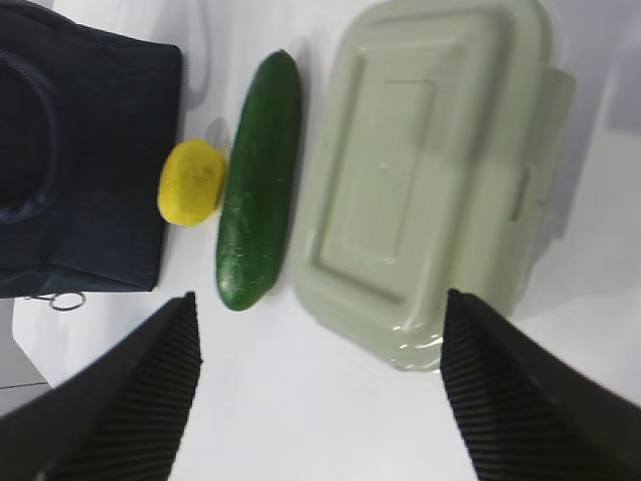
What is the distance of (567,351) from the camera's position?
20.2 cm

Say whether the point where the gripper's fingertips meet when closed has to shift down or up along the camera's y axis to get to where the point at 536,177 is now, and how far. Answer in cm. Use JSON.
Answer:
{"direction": "up", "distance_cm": 4.0}

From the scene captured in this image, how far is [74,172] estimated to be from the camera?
375 millimetres

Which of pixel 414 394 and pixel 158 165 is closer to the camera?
pixel 414 394

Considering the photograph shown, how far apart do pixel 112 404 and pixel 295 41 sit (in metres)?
0.305

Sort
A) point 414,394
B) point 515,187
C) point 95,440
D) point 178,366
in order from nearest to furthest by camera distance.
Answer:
point 95,440 → point 178,366 → point 515,187 → point 414,394

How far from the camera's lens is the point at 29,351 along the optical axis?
2.473 ft

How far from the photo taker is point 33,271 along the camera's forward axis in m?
0.380

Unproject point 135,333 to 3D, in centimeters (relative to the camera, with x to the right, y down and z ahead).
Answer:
(-3.6, 2.2, 9.6)

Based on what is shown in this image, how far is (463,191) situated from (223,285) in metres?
0.195

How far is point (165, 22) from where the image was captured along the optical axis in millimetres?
493

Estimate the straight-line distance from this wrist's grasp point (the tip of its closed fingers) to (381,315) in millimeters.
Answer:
72

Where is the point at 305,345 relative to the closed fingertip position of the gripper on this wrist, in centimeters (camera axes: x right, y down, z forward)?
(-1.0, 5.3, 19.3)

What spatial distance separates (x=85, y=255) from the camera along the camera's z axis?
40.0cm

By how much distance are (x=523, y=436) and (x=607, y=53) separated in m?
0.179

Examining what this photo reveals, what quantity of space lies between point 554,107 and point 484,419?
11.1cm

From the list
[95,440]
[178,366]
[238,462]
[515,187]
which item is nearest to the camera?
[95,440]

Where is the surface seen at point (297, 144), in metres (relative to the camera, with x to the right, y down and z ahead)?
(-0.017, -0.052, 0.328)

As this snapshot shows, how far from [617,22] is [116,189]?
0.353 m

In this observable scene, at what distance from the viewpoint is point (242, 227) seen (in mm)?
307

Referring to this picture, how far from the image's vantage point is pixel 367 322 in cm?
19.4

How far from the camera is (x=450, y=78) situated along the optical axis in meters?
0.176

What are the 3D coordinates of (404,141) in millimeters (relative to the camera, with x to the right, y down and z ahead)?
(31, -31, 189)

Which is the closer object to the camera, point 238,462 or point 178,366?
point 178,366

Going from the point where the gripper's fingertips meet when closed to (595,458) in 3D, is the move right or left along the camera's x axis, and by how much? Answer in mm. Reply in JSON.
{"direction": "right", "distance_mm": 34}

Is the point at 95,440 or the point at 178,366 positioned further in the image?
the point at 178,366

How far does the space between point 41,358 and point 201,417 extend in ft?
1.439
